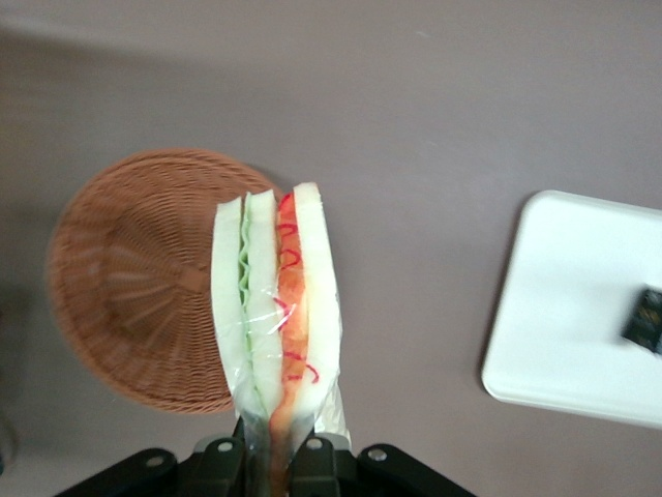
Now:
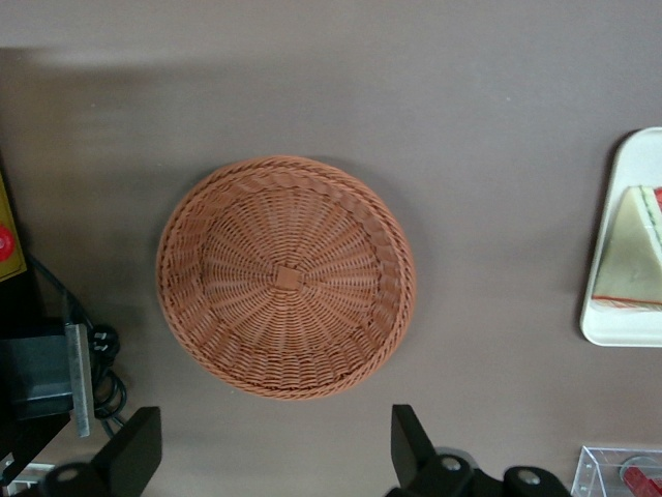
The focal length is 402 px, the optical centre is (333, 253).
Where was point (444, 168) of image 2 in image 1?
[365, 196]
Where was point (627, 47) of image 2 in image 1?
[535, 117]
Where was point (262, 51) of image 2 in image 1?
[207, 55]
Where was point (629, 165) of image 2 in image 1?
[534, 222]
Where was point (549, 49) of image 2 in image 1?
[470, 104]
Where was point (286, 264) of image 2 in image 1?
[193, 264]
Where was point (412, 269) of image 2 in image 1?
hidden
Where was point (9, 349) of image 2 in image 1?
out of view
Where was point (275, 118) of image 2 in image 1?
[209, 119]
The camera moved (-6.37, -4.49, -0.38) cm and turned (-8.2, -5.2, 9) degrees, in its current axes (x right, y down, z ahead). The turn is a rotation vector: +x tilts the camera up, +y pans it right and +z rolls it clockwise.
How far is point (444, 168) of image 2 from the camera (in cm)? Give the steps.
Same point in image 1: (365, 196)
Lens distortion: small
Without the rotation = (365, 196) rotated by (8.2, 5.2, -9) degrees = (389, 127)
Disparity in x = 389 - 444 = -55 px
Pixels from centre = 389 - 333 = 56 px
Depth = (focal length × move right - pixels from centre × move ahead) / disparity = (402 × (-6.37) - 56 × (-0.38)) / (-55) = (-2560.74 - (-21.28)) / (-55) = -2539.46 / (-55) = 46.2 cm
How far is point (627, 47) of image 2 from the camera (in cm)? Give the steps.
Same point in image 1: (535, 117)
Lens distortion: small
Without the rotation = (535, 117) rotated by (8.2, 5.2, -9) degrees = (567, 2)
Disparity in x = 567 - 627 = -60 px
Pixels from centre = 567 - 333 = 234 px
Depth = (focal length × move right - pixels from centre × move ahead) / disparity = (402 × (-6.37) - 234 × (-0.38)) / (-60) = (-2560.74 - (-88.92)) / (-60) = -2471.82 / (-60) = 41.2 cm
